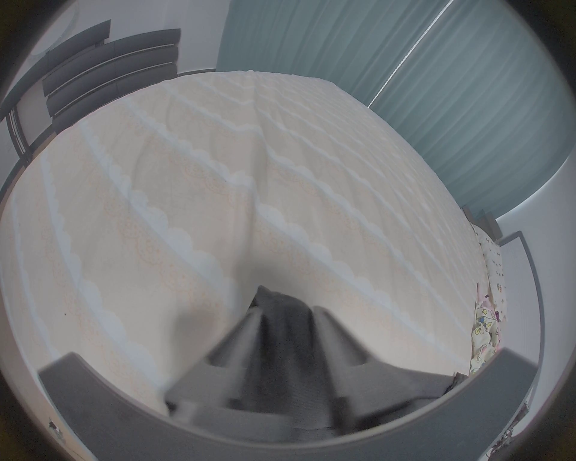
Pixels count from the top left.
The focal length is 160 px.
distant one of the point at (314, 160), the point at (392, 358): point at (314, 160)
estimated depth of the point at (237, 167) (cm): 14.7
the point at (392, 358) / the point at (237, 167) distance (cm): 26.0
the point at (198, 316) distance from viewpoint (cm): 8.4
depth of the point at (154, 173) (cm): 11.3
